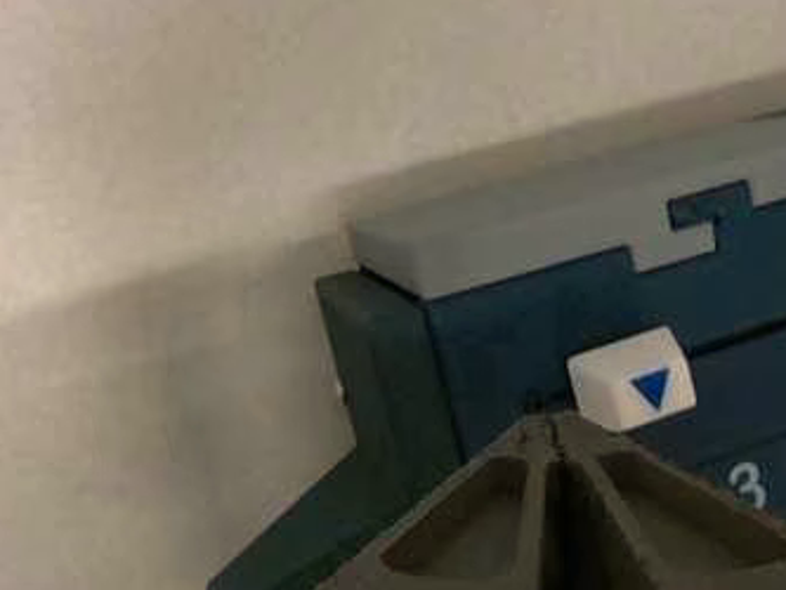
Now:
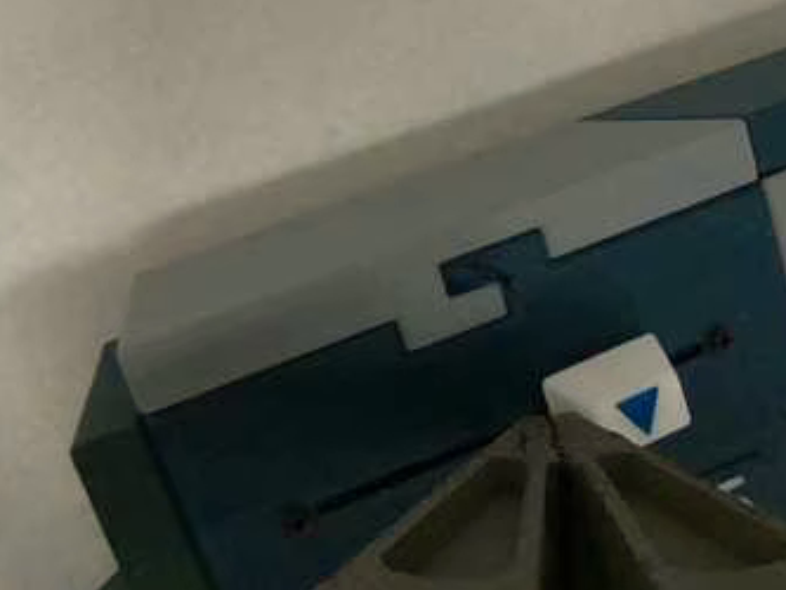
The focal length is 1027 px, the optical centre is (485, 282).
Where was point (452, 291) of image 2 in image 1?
[674, 225]
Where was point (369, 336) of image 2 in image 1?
[606, 255]
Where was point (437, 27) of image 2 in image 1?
[609, 34]
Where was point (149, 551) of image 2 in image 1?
[416, 417]
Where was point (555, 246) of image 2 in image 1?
[759, 196]
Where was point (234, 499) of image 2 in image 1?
[488, 381]
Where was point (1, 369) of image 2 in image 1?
[215, 299]
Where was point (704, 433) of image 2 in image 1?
out of view
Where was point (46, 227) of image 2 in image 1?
[266, 178]
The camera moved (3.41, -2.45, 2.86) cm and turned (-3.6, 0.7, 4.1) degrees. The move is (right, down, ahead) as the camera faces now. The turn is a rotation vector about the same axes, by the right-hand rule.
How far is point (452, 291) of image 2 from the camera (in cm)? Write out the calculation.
In image 1: (674, 225)
Lens distortion: small
With the camera's turn undone = (674, 225) rotated by (3.6, -0.7, -4.1) degrees = (655, 147)
Parallax in x = 655 - 452 = 203 px
Pixels from centre = 655 - 485 = 170 px
Depth = (focal length × move right - pixels from centre × move ahead) / parallax = (1027 × 3.41 - 170 × 2.86) / 203 = (3502.07 - 486.2) / 203 = 3015.87 / 203 = 14.9 cm
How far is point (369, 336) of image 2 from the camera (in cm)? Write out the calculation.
In image 1: (606, 255)
Lens distortion: small
With the camera's turn undone = (606, 255) rotated by (3.6, -0.7, -4.1) degrees = (589, 182)
Parallax in x = 589 - 369 = 220 px
Pixels from centre = 589 - 485 = 104 px
Depth = (focal length × move right - pixels from centre × move ahead) / parallax = (1027 × 3.41 - 104 × 2.86) / 220 = (3502.07 - 297.44) / 220 = 3204.63 / 220 = 14.6 cm
